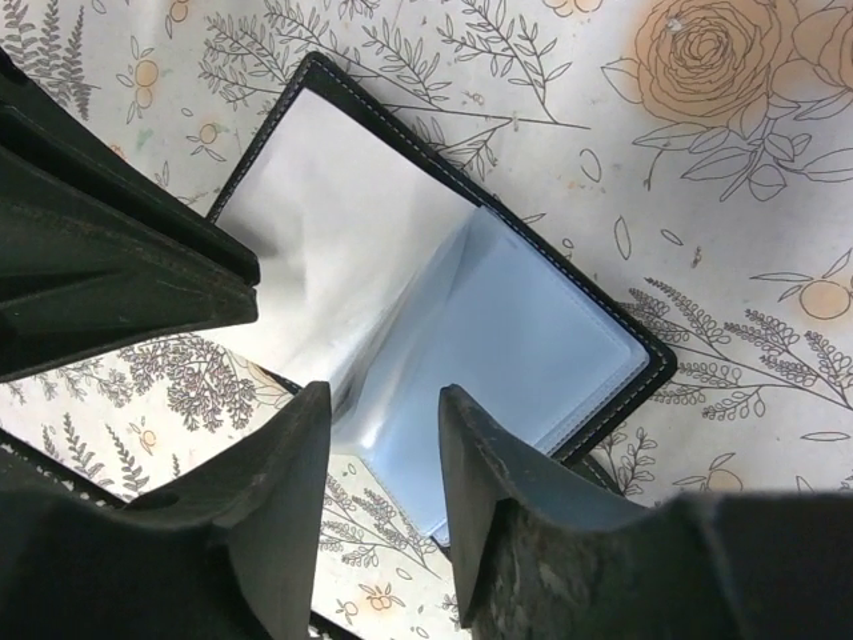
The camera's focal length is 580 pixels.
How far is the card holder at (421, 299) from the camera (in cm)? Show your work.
Actual span ≈ 15.9 cm
Edges: (236, 171), (571, 463)
Span in the image = √((571 − 236)² + (463 − 171)²) = 444 px
Depth = focal length × actual span / span in the image = 580 × 15.9 / 444 = 20.8 cm
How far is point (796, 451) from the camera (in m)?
0.164
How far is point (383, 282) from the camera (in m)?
0.206
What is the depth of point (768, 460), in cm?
16.7
